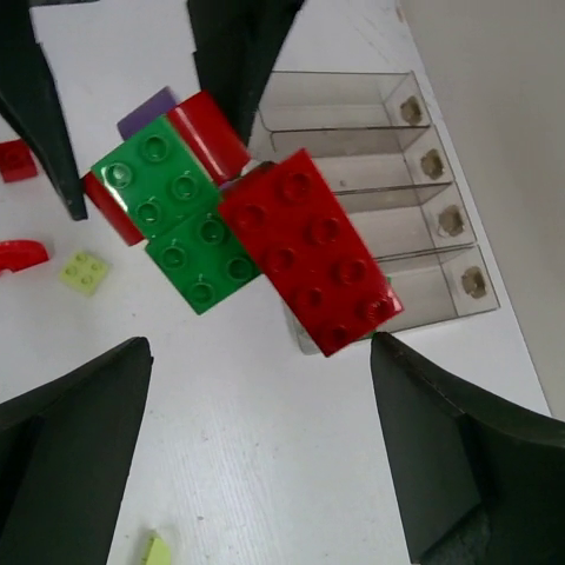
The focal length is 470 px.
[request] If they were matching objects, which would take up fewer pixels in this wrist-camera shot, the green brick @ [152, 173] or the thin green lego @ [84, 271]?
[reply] The thin green lego
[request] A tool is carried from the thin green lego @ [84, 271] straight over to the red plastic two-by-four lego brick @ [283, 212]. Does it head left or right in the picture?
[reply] Right
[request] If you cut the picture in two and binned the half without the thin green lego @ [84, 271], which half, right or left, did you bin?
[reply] Right
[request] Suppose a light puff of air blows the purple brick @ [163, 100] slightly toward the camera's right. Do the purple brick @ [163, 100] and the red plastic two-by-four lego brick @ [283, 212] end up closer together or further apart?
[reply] Closer together
